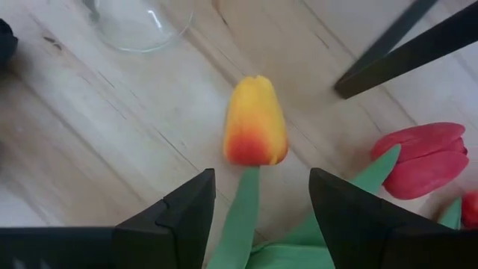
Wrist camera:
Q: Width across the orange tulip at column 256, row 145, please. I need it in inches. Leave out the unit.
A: 1.1
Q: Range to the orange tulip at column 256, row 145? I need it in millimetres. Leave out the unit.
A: 116
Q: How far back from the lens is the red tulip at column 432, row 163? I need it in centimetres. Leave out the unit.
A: 11.7
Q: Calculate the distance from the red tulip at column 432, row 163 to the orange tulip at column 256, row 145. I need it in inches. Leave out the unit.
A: 3.4
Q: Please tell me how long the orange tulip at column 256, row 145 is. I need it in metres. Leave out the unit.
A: 0.044
